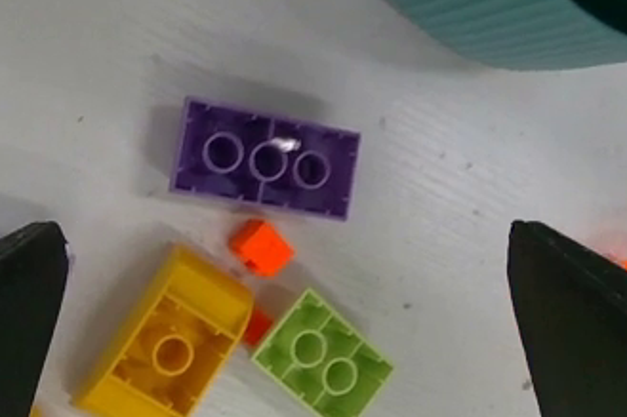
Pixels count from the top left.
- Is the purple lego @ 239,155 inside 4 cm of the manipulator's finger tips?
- no
